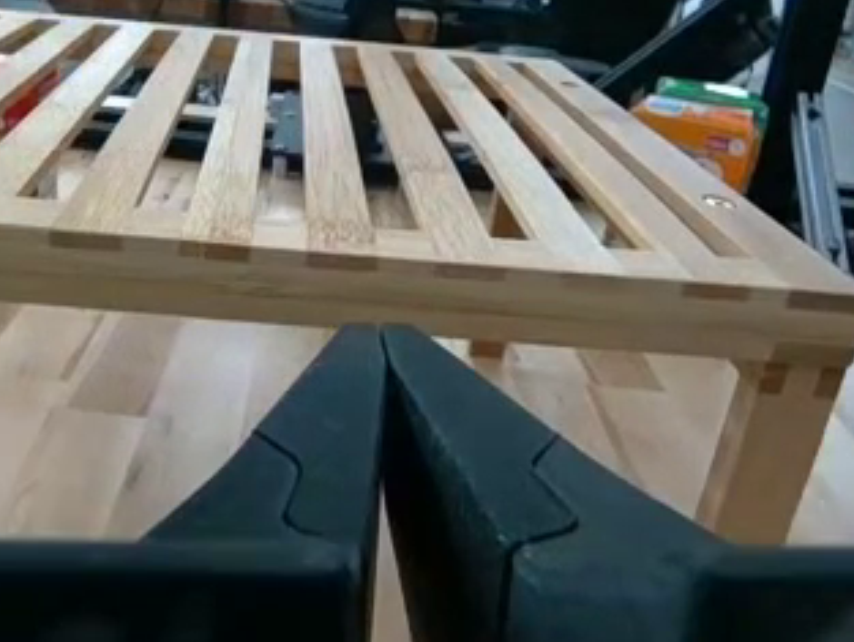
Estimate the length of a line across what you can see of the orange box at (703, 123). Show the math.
Real span ≈ 8.8 cm
Edges: (665, 96), (754, 160)
Span in pixels = sqrt((754 - 665)^2 + (160 - 96)^2) = 110 px
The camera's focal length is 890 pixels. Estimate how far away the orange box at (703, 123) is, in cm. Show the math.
Distance from the camera = focal length * real span / span in pixels = 890 * 8.8 / 110 = 71.2 cm
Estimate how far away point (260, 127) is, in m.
0.264
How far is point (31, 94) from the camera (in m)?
0.306
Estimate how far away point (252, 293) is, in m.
0.192
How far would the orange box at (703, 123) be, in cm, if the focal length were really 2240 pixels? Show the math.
Distance from the camera = focal length * real span / span in pixels = 2240 * 8.8 / 110 = 179.2 cm
